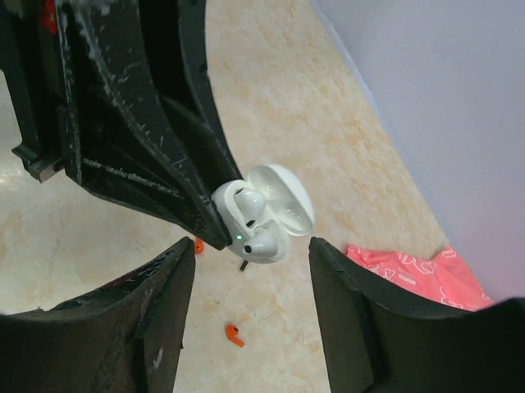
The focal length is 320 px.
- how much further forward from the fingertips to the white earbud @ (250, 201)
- about 17 millimetres
